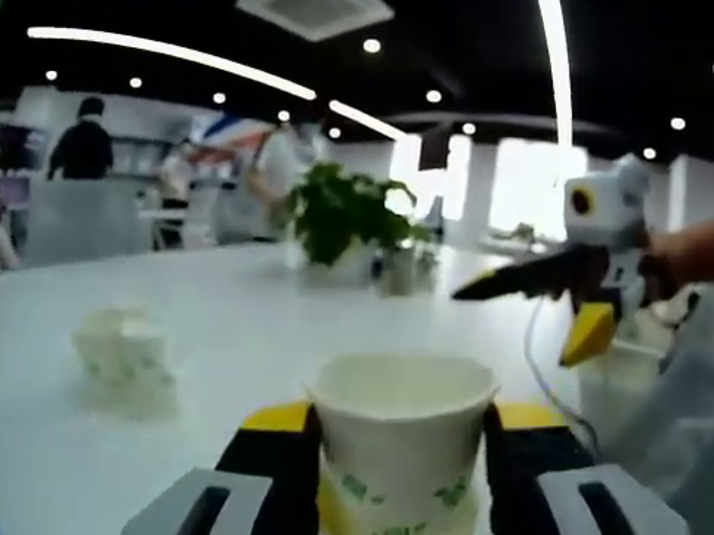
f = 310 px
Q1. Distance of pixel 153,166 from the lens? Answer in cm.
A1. 392.7 centimetres

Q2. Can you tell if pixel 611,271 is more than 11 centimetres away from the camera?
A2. Yes

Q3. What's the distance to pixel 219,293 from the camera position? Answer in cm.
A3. 62.1 centimetres

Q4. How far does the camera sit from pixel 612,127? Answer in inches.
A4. 122.6 inches

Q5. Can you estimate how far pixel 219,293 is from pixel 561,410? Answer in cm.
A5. 63.6 centimetres

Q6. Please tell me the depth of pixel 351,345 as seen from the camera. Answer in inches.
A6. 18.0 inches

